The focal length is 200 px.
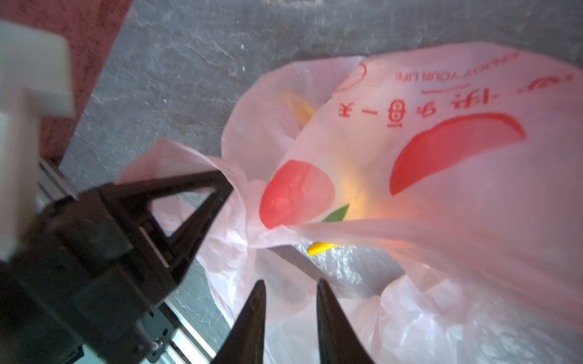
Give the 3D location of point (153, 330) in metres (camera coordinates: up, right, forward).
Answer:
(-0.206, -0.192, 0.293)

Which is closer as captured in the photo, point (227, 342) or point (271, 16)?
point (227, 342)

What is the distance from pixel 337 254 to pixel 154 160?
0.20m

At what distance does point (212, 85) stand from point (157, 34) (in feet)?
0.46

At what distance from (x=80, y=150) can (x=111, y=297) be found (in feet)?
1.37

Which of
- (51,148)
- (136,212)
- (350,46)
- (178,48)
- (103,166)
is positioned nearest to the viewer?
(136,212)

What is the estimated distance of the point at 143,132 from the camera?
1.072 feet

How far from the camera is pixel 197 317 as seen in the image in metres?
0.28

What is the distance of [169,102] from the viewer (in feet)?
1.03

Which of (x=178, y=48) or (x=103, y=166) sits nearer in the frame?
(x=178, y=48)

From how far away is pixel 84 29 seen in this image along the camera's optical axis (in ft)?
1.17

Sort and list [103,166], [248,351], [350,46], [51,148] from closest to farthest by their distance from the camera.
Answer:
[248,351]
[350,46]
[103,166]
[51,148]

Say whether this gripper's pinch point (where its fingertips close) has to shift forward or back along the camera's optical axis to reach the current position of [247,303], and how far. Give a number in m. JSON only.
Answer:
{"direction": "back", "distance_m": 0.017}

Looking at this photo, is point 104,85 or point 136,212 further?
point 104,85

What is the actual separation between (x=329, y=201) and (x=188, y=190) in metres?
0.10

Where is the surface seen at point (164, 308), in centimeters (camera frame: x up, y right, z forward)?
(-17.8, -17.7, 29.4)

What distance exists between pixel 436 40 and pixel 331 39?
0.363 feet

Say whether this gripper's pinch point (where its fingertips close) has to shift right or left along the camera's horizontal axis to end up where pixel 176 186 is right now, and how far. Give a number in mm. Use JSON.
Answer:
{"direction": "left", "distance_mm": 69}

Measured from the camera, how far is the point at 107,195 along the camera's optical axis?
0.10m

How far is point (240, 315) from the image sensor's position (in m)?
0.07

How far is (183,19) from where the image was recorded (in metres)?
0.31

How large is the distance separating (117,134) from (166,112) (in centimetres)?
10.6

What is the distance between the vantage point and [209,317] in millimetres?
279

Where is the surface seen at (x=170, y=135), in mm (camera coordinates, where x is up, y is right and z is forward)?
(59, -178, 311)

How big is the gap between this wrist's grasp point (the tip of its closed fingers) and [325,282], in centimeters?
1.9

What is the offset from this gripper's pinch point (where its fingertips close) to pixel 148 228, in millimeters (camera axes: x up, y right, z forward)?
(23, -78, 22)

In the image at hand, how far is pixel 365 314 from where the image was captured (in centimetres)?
20.5
